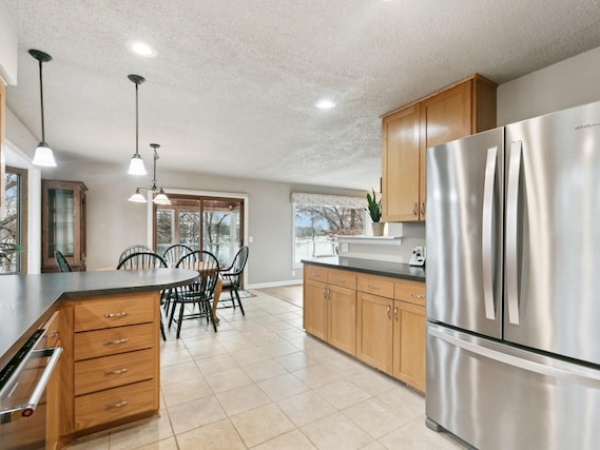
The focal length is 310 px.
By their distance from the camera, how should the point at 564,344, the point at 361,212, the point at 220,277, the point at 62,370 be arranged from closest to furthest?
the point at 564,344 → the point at 62,370 → the point at 220,277 → the point at 361,212

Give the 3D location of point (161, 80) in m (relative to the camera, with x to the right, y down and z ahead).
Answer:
(-1.04, -1.09, 2.29)

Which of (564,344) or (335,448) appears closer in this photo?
(564,344)

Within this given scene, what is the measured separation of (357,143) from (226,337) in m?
2.90

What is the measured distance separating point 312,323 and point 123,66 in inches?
115

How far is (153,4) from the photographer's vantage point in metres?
1.51

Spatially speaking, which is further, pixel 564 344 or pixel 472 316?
pixel 472 316

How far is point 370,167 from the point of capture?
5.33m

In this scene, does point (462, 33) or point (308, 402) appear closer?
point (462, 33)

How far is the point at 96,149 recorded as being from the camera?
4.19 meters

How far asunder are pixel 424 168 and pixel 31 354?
8.86 ft

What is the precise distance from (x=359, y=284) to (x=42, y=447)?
2258 millimetres

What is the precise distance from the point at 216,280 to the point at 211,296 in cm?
20

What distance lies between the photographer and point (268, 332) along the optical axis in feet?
12.2

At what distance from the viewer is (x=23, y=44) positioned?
6.00ft

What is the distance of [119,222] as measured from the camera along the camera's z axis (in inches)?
206

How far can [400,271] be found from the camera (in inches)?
98.7

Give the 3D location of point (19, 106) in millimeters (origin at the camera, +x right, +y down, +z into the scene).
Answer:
(-2558, -1076, 2760)

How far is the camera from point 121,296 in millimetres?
1801

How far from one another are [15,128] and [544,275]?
4389 millimetres

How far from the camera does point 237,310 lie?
4757 mm

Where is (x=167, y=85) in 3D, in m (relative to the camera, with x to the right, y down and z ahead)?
(-1.04, -1.08, 2.37)

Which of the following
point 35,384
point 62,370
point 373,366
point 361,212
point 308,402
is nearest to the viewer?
point 35,384
